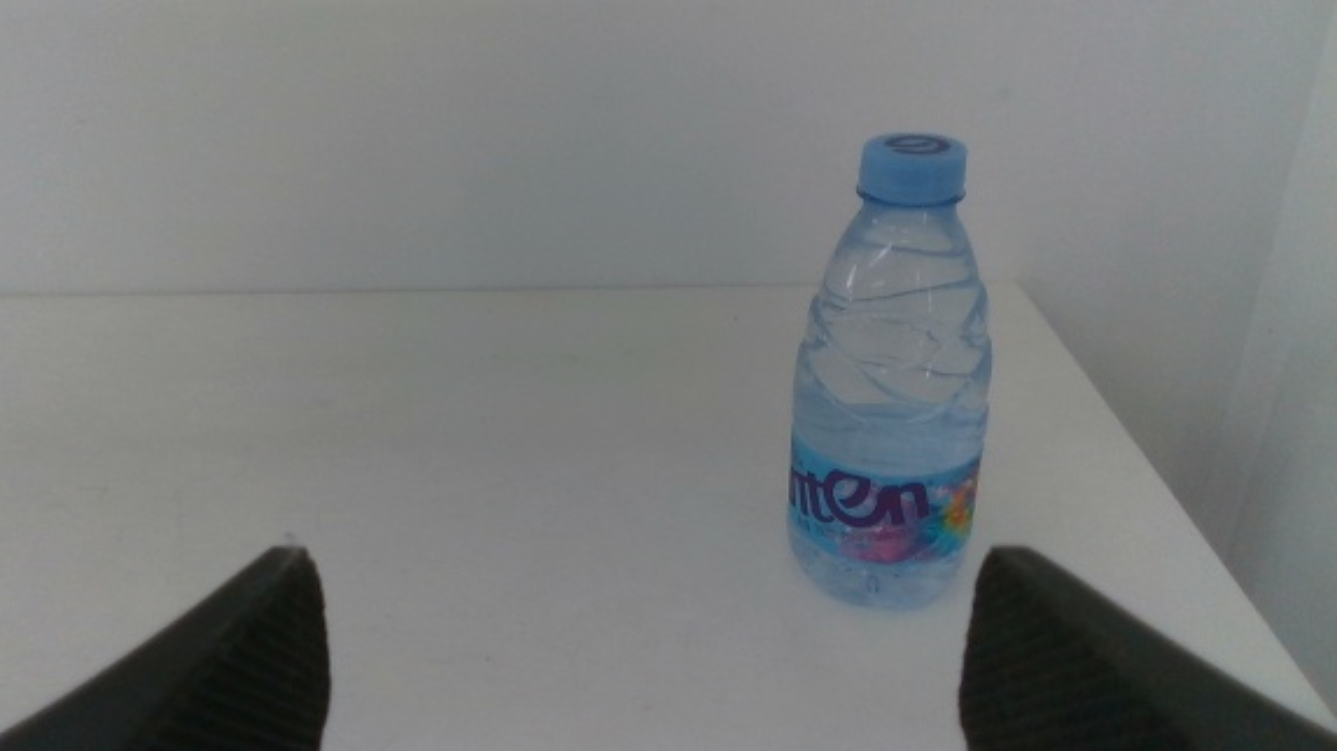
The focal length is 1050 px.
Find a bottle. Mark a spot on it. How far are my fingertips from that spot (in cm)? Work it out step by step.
Where the fingertips would meet: at (649, 624), depth ≈ 11.9 cm
Bottle: at (894, 355), depth ≈ 33.3 cm
Forward = object depth − fingertip depth = 33.3 − 11.9 = 21.4 cm
Right of the fingertips ≈ 8.9 cm
Down from the fingertips ≈ -2.8 cm
Total distance = √(forward² + right² + down²) = √(21.4² + 8.9² + (-2.8)²) = 23.3 cm
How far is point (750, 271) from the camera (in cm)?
64.0
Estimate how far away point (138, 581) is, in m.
0.40
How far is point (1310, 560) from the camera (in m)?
0.57
